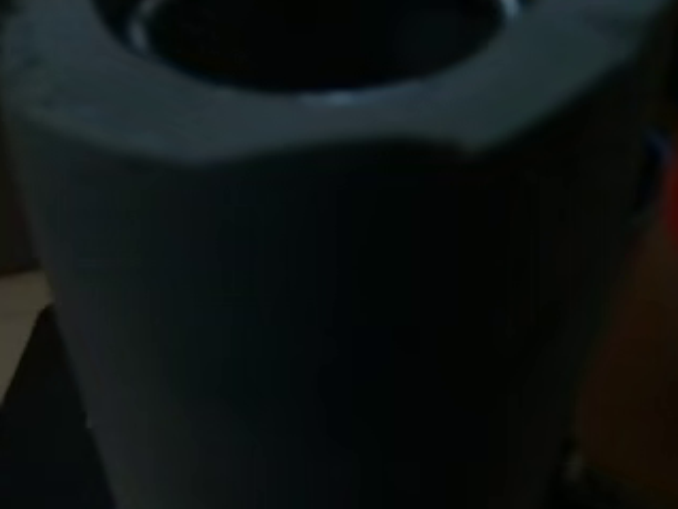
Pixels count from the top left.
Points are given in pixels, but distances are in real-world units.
Question: Calculate the distance from the point at column 305, row 243 to the point at column 510, row 152.
Answer: 0.4 inches.

Question: How far back from the lens is the point at column 444, row 196?
Answer: 1.7 inches.

Question: quick q: the point at column 404, row 309 under 4 inches from the cam?
Answer: Yep.

Question: How far is it from the point at column 444, row 196 over to the point at column 293, row 141?
Answer: 0.3 inches.

Question: In this image, is the point at column 510, row 152 over 3.9 inches away from the camera?
Answer: Nope.

Question: I want to know how far the point at column 252, row 216 is from the camera.
Answer: 1.6 inches.

